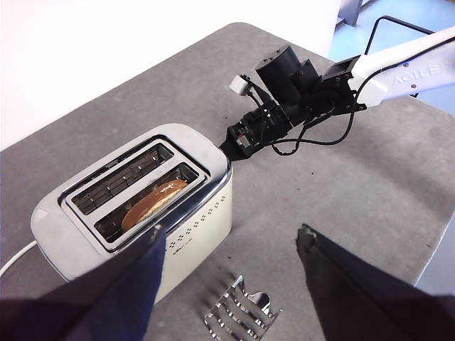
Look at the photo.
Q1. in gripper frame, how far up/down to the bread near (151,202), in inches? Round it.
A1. Down 4 in

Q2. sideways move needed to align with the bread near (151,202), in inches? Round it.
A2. Left 4 in

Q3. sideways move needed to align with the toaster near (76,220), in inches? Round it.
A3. Left 7 in

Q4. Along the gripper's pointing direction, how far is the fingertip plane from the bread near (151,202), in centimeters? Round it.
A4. 25 cm

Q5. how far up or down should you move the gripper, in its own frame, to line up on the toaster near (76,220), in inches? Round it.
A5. Down 5 in

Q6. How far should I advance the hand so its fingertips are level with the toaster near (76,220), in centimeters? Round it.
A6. 23 cm

